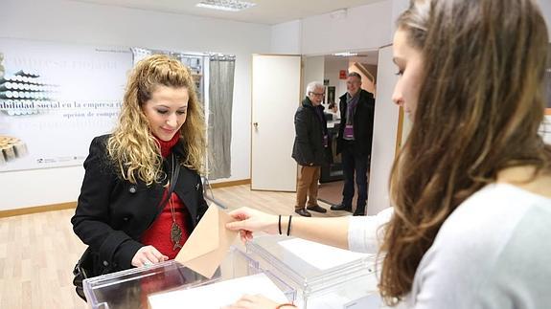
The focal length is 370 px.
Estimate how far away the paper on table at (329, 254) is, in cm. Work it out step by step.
Edge pixels: (279, 241), (360, 259)
Actual size ≈ 29.3 cm
Size in pixels = √((360 - 279)² + (259 - 241)²) = 83 px
Distance = focal length × actual size / size in pixels = 370 × 29.3 / 83 = 130.6 cm
